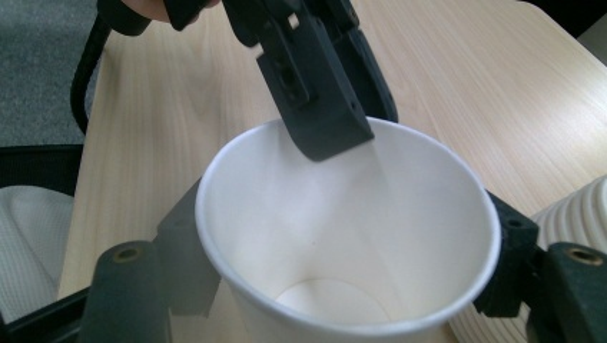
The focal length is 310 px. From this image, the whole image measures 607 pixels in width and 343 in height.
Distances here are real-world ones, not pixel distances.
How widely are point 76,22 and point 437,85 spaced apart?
68.75 inches

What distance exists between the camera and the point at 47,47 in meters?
1.31

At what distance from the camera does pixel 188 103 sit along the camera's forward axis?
0.23 metres

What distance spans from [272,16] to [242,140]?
3.9cm

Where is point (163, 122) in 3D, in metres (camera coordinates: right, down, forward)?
(-0.097, -0.034, 0.217)

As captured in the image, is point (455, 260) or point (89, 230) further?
point (89, 230)

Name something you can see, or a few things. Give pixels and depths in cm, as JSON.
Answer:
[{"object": "single paper cup", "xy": [344, 235], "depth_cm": 10.5}]

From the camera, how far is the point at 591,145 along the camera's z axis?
307 millimetres

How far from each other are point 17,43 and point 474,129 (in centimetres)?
175.0

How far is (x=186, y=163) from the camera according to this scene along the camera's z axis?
7.92 inches

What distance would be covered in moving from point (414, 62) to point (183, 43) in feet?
0.74

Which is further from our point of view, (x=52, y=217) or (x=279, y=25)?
(x=52, y=217)

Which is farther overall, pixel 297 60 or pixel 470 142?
pixel 470 142

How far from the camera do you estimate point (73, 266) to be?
0.512 feet

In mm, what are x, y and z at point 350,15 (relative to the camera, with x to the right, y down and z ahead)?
(20, -65, 130)

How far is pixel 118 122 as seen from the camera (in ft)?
0.69

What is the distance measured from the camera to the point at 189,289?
2.63 inches

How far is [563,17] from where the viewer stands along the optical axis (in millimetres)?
1034
